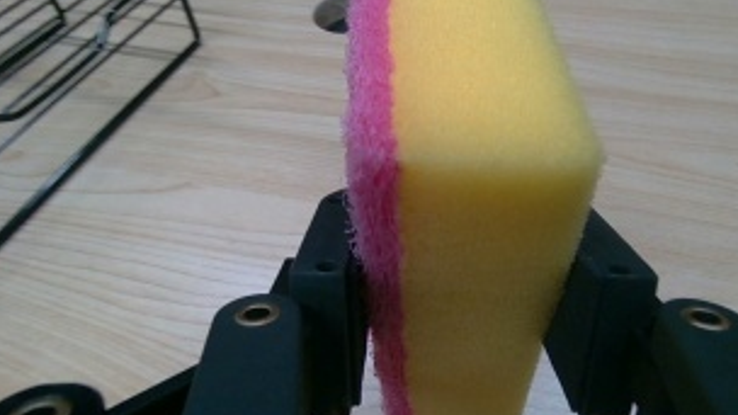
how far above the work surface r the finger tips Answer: 7.5 cm
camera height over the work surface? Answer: 16.7 cm
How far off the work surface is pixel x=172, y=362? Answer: 0.0 cm
